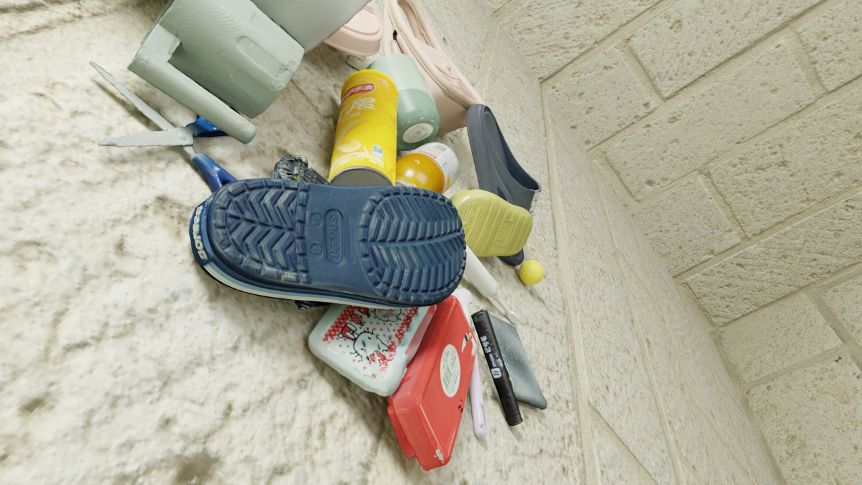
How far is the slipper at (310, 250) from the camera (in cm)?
50.5
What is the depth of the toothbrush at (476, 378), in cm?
68.0
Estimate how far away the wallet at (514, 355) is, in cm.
77.7
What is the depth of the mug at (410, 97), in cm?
83.9
